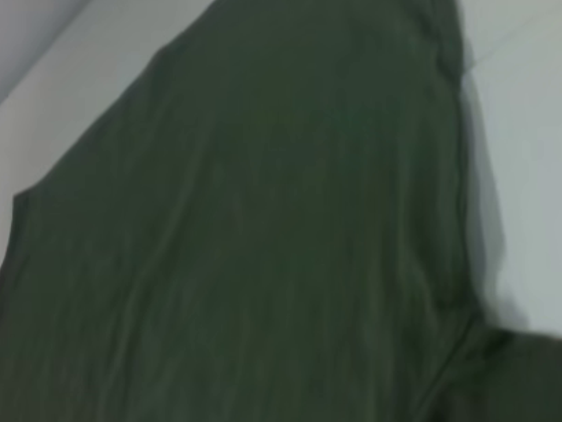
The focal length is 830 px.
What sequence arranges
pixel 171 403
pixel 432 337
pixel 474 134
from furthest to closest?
pixel 171 403
pixel 474 134
pixel 432 337

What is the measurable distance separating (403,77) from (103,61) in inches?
20.74

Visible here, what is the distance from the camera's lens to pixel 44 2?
3.469ft

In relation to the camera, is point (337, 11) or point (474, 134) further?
point (337, 11)

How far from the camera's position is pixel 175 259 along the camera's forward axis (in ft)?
1.708

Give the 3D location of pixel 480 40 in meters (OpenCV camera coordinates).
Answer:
(0.093, -0.080, 0.392)

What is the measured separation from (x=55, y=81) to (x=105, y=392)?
578 mm

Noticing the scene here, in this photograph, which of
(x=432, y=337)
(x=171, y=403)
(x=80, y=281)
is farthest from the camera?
(x=80, y=281)

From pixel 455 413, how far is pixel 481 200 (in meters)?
0.094

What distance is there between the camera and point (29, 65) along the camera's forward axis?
113.0 centimetres

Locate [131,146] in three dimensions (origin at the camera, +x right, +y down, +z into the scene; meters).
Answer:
(-0.120, -0.052, 0.684)

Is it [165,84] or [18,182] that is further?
[18,182]

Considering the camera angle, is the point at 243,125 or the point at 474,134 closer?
the point at 474,134

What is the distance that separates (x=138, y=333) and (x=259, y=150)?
0.436 ft

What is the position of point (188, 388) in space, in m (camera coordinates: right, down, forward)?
(-0.047, 0.092, 0.428)

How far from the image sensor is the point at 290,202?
444mm

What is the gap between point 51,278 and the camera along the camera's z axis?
67.6 cm

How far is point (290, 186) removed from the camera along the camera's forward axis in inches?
17.87

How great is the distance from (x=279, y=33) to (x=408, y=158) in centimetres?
21.7

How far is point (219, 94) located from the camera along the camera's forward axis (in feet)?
1.959

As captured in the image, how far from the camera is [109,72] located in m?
0.846

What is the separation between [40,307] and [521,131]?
0.446 m

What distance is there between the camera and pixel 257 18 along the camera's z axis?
2.005 ft
